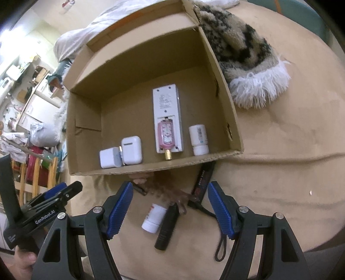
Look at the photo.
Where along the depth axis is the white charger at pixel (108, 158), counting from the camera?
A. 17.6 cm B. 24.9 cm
B. 24.9 cm
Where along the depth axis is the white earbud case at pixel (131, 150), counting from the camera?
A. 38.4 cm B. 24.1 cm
B. 24.1 cm
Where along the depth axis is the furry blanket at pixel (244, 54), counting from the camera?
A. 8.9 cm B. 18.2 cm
B. 18.2 cm
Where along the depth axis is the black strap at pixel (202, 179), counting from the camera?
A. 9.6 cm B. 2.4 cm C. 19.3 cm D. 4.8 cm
C. 19.3 cm
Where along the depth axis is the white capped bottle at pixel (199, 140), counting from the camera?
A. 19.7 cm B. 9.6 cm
A. 19.7 cm
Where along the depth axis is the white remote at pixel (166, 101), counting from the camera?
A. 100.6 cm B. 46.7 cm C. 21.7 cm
C. 21.7 cm
